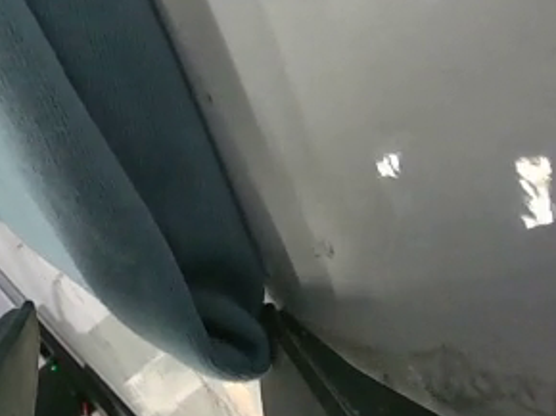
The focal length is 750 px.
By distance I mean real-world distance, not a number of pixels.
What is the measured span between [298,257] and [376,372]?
0.024 m

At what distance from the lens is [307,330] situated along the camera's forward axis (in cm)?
13.0

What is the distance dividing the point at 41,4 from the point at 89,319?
0.333m

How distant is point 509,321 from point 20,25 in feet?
0.238

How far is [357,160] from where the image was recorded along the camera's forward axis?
0.307 ft

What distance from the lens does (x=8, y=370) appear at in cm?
10.9

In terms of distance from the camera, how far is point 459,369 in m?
0.107

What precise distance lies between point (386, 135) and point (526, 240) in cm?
1.8

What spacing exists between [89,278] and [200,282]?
2.0cm

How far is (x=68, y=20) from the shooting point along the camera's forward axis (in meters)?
0.104

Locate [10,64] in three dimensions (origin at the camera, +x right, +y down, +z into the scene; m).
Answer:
(-0.037, -0.020, 0.100)

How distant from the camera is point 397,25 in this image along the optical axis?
0.074m

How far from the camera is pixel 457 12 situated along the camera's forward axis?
6.7cm

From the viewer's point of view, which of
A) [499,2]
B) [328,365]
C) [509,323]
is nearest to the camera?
[499,2]

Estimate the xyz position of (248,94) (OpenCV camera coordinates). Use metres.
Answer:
(-0.004, -0.016, 0.105)

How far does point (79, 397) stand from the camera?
26.59 inches

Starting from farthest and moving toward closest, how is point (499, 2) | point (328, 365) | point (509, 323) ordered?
point (328, 365) > point (509, 323) > point (499, 2)

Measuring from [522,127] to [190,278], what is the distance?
0.071m

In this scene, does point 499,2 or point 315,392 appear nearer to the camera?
point 499,2

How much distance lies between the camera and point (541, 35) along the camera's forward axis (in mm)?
62

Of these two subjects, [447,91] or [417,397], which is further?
[417,397]

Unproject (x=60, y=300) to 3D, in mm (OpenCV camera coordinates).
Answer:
(-141, 60, 473)

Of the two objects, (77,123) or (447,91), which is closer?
(447,91)
